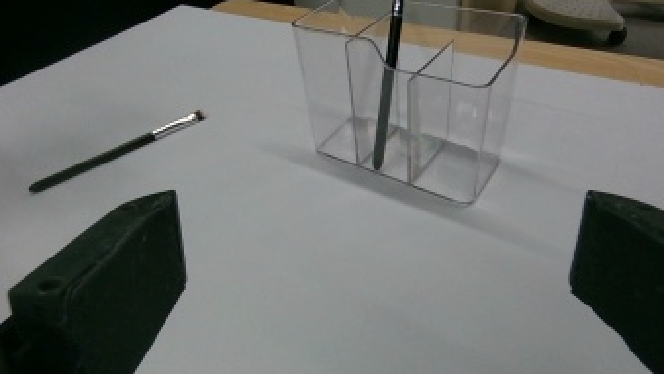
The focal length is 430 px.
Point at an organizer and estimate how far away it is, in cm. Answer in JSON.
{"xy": [349, 65], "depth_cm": 25.4}
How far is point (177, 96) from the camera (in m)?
0.426
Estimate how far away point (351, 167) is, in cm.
31.4
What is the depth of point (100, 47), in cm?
55.5
